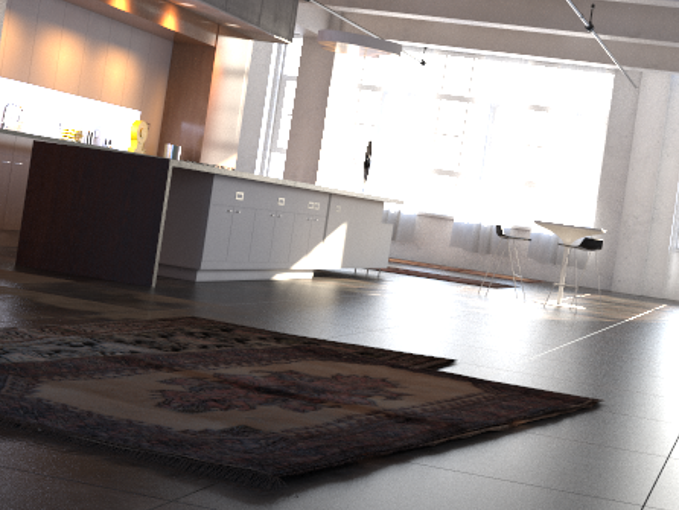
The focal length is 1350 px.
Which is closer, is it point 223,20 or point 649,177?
point 223,20

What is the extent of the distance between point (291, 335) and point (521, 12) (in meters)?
10.6

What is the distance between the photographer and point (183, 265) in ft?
37.2

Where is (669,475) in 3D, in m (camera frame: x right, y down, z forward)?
(1.19, 0.80, 4.83)

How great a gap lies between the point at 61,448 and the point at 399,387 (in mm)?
2386

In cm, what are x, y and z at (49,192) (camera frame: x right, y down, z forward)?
(-219, -48, 1045)

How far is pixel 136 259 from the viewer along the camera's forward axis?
10226mm

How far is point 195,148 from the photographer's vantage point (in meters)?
16.1

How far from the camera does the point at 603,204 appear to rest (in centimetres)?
2271

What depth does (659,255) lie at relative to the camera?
73.6 feet

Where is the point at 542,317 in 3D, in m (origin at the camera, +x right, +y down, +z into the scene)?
(1.96, 0.60, 12.93)

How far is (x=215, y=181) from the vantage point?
1129cm

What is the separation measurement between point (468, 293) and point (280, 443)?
1137cm

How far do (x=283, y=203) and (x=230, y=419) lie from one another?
8371 mm

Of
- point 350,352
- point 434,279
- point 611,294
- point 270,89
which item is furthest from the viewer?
point 270,89

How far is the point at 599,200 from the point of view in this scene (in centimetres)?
2274

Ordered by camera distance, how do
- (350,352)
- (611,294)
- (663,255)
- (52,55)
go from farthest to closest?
1. (663,255)
2. (611,294)
3. (52,55)
4. (350,352)

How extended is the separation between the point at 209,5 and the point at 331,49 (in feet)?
7.52

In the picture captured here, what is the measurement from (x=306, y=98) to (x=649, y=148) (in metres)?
5.86

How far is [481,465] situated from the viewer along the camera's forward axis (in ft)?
15.0

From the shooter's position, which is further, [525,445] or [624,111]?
[624,111]

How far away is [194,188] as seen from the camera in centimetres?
1130

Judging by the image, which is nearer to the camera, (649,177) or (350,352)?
(350,352)
